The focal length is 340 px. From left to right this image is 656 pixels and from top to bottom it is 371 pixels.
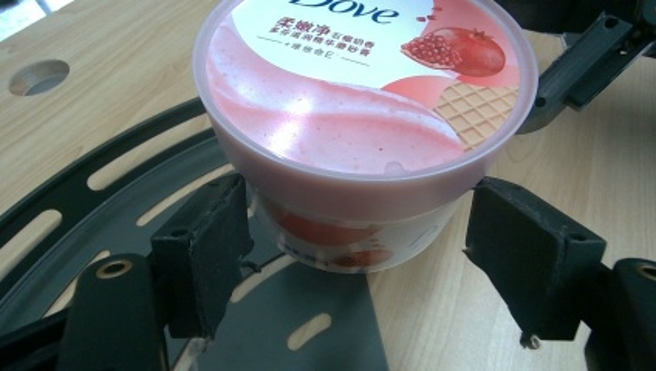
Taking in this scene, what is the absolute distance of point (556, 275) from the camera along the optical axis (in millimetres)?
67

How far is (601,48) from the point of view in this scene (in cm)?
9.6

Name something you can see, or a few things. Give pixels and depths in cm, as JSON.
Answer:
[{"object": "tub", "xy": [364, 116], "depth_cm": 7.4}, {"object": "black slotted plate", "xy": [143, 169], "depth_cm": 22.0}]

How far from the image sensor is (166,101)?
27.2 cm

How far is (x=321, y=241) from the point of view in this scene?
9.4 cm

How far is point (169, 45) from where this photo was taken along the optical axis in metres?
0.316

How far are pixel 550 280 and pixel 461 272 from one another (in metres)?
0.124

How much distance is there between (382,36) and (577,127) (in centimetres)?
23.2

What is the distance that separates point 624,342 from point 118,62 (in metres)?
0.372

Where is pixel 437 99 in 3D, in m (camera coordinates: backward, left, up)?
(-0.076, -0.025, 0.020)

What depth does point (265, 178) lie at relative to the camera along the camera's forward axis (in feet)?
0.255

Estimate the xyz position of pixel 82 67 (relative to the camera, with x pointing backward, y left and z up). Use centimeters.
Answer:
(-30.1, 22.2, 10.7)

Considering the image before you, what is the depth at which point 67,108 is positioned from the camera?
27.1 cm

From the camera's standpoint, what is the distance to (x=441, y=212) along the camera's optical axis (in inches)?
3.48

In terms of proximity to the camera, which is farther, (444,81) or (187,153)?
(187,153)

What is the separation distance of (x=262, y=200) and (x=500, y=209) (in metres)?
0.061

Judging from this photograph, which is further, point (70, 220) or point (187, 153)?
point (187, 153)

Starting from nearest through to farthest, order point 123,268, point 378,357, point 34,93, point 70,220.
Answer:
point 123,268
point 378,357
point 70,220
point 34,93
